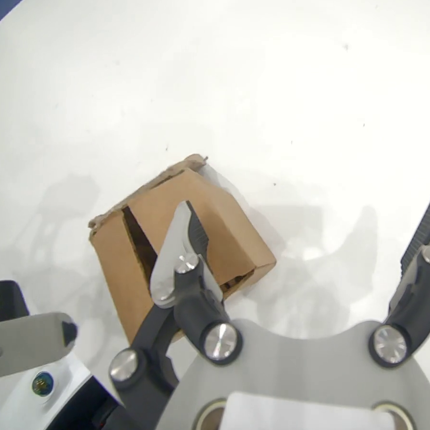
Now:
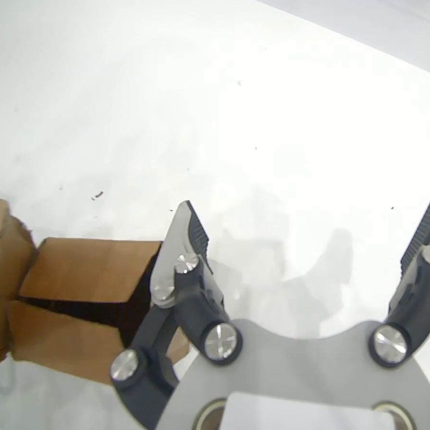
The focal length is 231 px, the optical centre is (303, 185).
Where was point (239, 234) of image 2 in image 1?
[344, 220]
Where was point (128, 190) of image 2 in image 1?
[230, 158]
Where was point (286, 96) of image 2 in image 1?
[402, 65]
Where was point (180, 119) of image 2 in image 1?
[283, 85]
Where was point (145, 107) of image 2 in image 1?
[246, 69]
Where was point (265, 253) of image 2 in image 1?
[372, 244]
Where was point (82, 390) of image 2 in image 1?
[181, 350]
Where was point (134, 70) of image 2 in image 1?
[234, 26]
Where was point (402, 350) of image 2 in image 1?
on the gripper
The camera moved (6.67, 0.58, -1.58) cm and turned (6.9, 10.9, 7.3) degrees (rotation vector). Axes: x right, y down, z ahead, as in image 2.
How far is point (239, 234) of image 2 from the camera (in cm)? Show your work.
Match in image 1: (344, 220)
Lens distortion: small
Without the rotation = (344, 220) rotated by (-6.9, -10.9, -7.3) degrees = (306, 245)
Disparity in x = 306 - 239 = 67 px
Pixels from centre = 306 - 303 = 3 px
Depth = (focal length * move right - pixels from centre * move ahead) / disparity = (231 * 6.67 - 3 * (-1.58)) / 67 = (1540.77 - (-4.74)) / 67 = 1545.51 / 67 = 23.1 cm
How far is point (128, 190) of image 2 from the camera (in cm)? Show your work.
Match in image 1: (230, 158)
Lens distortion: too large to triangulate
Depth: about 22.7 cm
